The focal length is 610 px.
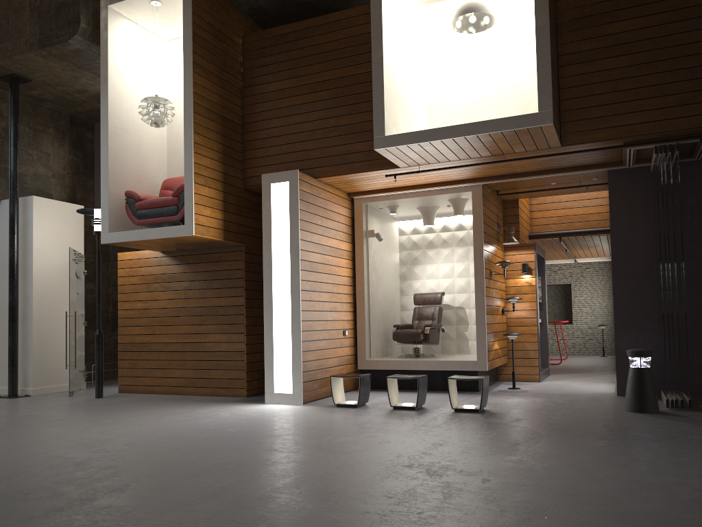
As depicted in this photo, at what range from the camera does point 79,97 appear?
34.7 feet

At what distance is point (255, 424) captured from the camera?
6.42 metres

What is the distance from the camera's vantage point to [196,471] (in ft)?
14.5

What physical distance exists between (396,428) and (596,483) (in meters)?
2.41

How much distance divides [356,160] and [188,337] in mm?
3708

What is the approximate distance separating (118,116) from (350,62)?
3.41 m

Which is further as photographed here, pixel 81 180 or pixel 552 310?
pixel 552 310

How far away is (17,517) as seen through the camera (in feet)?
11.2

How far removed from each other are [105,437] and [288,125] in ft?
16.3

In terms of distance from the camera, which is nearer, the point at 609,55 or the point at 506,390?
the point at 609,55

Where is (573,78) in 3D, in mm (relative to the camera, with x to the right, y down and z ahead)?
(2605, -2519, 7110)

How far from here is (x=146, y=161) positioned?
9172 millimetres

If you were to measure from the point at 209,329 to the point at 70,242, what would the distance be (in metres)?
3.32

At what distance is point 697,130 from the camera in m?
6.61

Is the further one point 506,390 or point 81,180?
point 81,180

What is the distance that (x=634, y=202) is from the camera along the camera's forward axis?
808 centimetres

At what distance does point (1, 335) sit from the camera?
9984 mm

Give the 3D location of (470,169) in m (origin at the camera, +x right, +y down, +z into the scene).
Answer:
(1.61, -1.66, 8.15)

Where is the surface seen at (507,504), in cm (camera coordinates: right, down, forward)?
(89, 120, 347)

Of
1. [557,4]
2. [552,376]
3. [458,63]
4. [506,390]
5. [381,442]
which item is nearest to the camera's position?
[381,442]

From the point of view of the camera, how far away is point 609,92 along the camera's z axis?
22.8 ft

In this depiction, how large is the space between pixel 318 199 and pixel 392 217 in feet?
8.35

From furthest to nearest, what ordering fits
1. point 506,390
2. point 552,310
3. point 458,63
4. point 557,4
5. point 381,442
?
point 552,310, point 506,390, point 458,63, point 557,4, point 381,442
